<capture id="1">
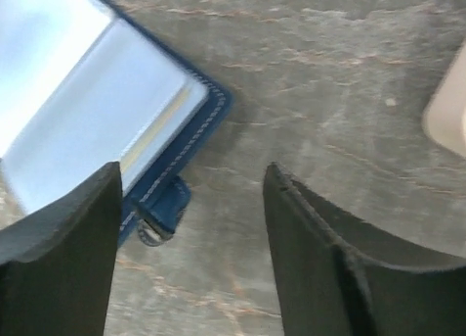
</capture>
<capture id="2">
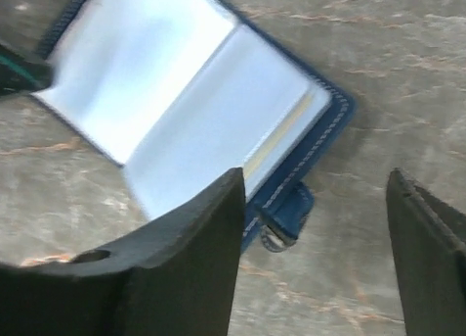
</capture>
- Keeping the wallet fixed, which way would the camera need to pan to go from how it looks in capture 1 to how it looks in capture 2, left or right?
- left
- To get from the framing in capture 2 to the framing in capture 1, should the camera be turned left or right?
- right
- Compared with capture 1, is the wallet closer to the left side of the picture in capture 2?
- no
